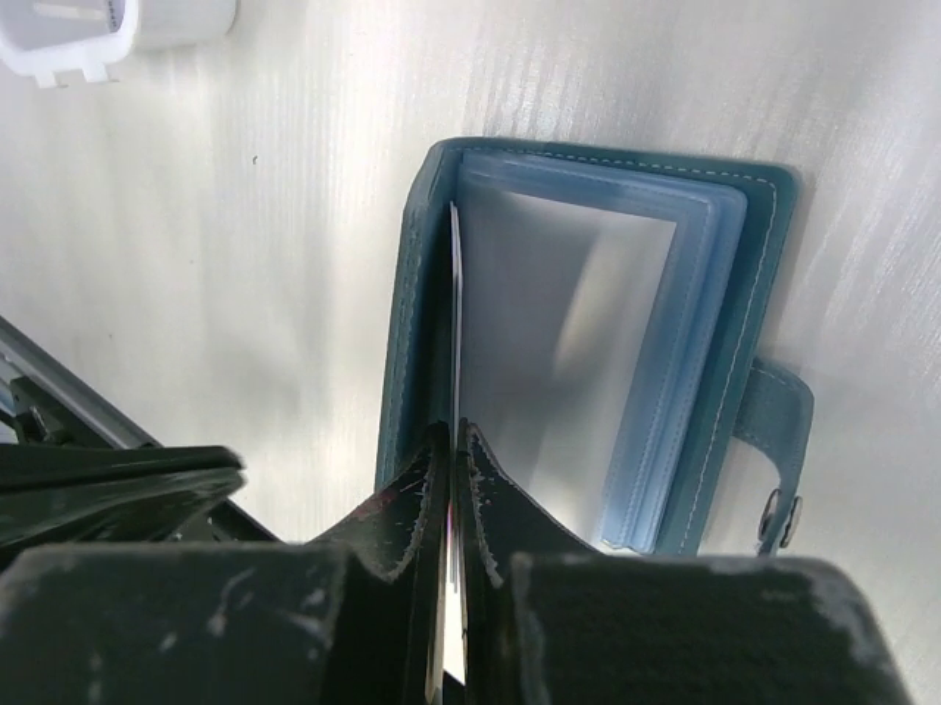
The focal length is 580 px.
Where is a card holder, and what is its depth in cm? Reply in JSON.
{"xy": [641, 478], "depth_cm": 14.8}
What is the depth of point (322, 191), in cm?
19.4
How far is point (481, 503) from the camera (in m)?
0.092
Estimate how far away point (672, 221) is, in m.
0.125
